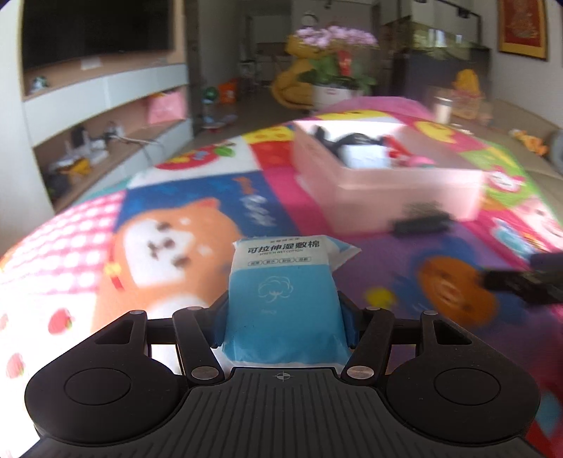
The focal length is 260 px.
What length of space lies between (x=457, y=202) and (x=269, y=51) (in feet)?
18.75

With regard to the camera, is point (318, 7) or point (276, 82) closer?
point (276, 82)

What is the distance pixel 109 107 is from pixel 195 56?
1.38m

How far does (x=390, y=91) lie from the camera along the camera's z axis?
7.098ft

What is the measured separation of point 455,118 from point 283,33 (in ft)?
14.88

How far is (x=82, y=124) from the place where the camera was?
1128 mm

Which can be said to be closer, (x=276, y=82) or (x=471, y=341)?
(x=471, y=341)

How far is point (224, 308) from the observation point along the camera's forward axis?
0.361 ft

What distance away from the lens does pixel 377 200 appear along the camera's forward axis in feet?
0.75

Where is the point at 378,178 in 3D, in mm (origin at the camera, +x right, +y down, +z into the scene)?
(84, -47, 216)

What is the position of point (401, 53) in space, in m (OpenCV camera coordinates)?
(1.064, -1.600, 1.767)

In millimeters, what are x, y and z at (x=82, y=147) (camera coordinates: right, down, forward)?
(-1165, -500, 1157)

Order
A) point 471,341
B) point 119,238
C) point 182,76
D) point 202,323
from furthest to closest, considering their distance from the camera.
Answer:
point 182,76 → point 119,238 → point 202,323 → point 471,341

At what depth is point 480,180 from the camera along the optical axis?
0.776 feet

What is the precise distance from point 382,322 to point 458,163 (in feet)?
0.97

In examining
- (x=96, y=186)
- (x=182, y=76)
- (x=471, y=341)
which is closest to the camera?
(x=471, y=341)

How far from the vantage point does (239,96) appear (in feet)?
13.22

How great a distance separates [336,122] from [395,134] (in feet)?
0.36

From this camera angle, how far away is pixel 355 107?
30.45 inches

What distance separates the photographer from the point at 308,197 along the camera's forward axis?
11.96 inches

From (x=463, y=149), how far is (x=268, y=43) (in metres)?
5.50

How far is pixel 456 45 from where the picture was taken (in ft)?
5.39
